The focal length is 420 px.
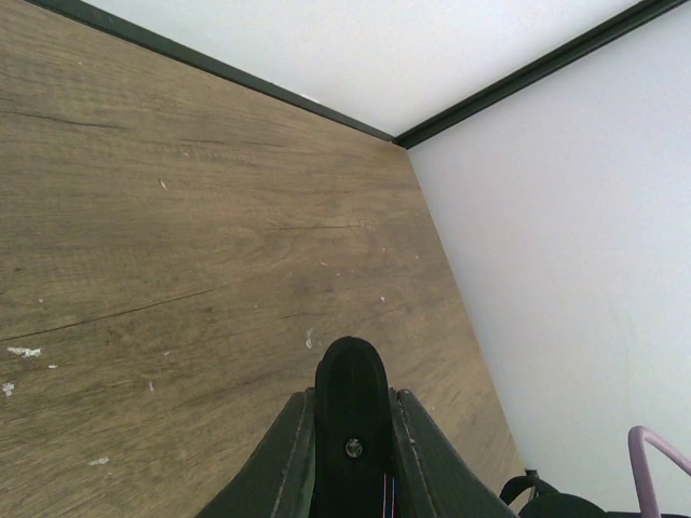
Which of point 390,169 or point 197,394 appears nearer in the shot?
point 197,394

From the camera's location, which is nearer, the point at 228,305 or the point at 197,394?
the point at 197,394

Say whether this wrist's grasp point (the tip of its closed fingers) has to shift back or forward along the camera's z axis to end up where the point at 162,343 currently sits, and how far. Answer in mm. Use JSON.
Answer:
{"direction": "forward", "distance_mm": 188}

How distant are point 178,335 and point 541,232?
0.710m

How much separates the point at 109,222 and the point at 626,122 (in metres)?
0.806

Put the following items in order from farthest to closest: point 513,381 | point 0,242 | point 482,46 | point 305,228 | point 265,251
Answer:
point 513,381 > point 482,46 > point 305,228 > point 265,251 > point 0,242

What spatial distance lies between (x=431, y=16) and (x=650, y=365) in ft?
2.237

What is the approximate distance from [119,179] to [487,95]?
0.723 metres

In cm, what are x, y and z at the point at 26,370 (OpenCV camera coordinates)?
(-16.7, 5.6, 21.6)

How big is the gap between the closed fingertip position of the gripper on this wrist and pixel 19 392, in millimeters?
205

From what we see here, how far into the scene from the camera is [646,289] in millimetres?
728

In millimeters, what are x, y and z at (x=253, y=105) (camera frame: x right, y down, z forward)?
(-108, -176, 472)

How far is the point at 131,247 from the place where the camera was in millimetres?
289

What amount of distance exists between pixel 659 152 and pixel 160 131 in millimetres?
769

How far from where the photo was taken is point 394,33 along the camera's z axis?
21.49 inches

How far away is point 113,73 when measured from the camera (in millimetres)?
328

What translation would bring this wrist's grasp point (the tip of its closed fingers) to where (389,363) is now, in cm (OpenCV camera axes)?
(4.8, 8.9, 42.6)

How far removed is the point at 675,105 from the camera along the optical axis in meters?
0.687

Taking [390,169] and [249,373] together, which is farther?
[390,169]

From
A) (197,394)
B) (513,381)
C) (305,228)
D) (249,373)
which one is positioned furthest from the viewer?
(513,381)

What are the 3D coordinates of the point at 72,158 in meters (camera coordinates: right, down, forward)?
(-0.183, -0.069, 0.276)

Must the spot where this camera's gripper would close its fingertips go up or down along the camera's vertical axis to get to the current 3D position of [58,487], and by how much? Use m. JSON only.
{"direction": "down", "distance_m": 0.078}

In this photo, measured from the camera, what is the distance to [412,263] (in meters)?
0.690

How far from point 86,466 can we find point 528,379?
0.793 m

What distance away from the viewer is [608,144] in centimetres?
73.8

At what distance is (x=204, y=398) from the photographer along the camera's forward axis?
11.62 inches

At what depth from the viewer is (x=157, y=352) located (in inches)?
10.95
